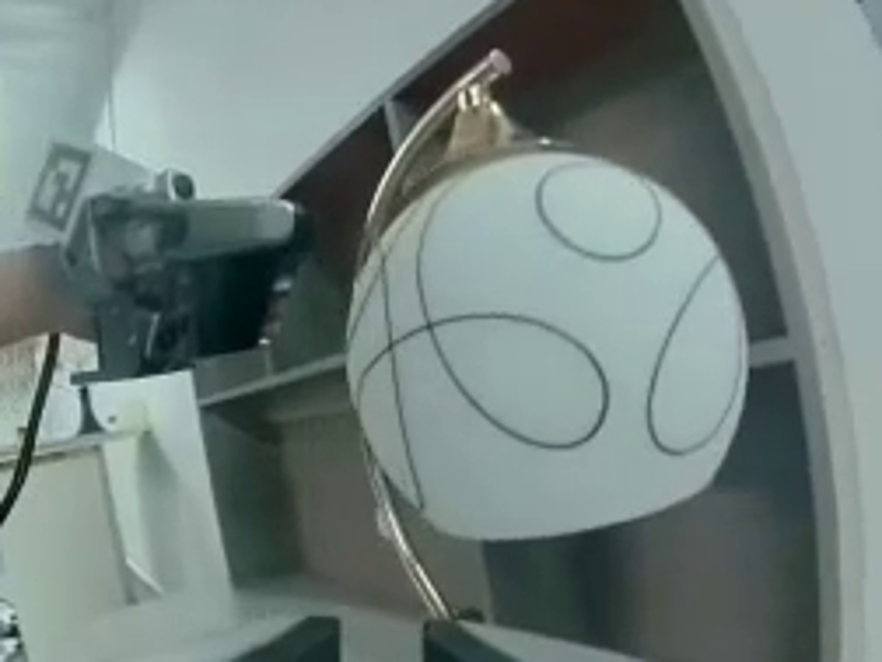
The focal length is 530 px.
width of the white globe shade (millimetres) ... 109
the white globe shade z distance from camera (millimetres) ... 122
